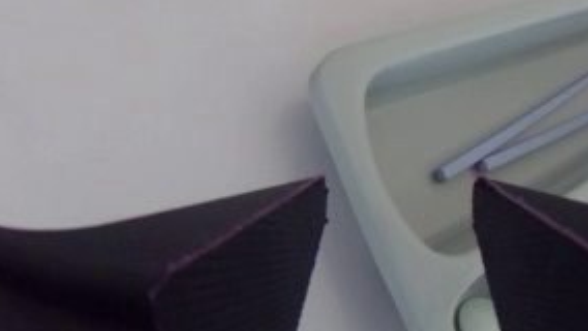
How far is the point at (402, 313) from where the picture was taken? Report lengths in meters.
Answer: 0.15
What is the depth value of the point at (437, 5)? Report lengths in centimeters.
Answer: 22
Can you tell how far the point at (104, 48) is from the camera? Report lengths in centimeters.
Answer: 17
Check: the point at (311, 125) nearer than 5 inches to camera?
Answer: No.
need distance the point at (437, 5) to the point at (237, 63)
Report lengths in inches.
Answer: 4
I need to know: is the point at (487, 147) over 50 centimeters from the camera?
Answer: No.
